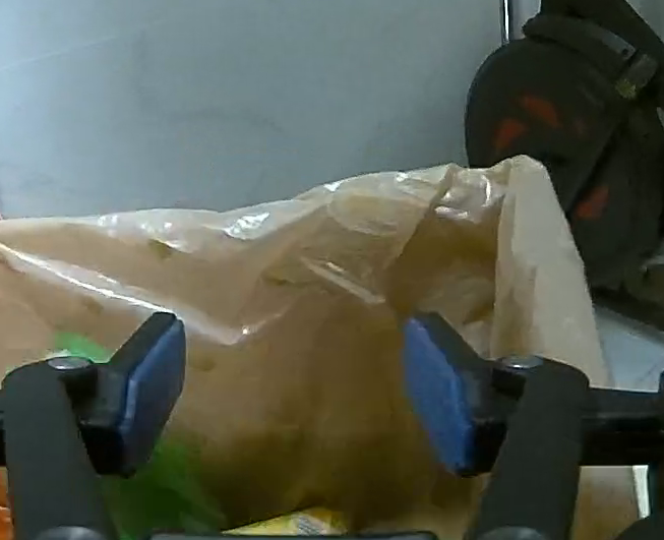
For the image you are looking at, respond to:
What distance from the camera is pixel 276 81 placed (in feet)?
4.217

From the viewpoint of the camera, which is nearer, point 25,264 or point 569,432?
point 569,432

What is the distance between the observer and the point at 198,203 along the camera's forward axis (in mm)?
1264

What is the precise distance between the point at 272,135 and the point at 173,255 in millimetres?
1036

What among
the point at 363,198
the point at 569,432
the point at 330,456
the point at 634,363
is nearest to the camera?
the point at 569,432

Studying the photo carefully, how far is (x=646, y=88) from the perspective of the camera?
1.081 meters

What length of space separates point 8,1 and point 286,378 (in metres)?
0.933

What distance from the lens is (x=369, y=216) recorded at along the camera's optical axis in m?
0.278

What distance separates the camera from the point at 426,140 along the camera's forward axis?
1494 mm

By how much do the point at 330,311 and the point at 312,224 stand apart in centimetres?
3.5

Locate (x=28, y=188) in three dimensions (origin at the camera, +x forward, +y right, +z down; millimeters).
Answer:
(1088, -462, -114)

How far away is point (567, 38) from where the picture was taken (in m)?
1.151

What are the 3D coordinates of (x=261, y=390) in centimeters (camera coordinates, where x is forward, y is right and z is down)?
(30.7, -2.8, 4.9)

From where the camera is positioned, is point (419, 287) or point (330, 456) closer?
point (419, 287)

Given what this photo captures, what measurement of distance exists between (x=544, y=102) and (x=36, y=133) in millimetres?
841

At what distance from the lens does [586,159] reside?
1.208 meters

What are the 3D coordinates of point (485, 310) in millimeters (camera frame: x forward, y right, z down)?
(278, 57, 16)

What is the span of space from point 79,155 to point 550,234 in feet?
3.368

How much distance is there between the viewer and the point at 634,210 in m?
1.201

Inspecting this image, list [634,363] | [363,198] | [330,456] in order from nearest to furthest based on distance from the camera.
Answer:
[363,198]
[330,456]
[634,363]

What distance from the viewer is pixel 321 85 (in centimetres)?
133.9

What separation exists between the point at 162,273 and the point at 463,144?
1315 millimetres
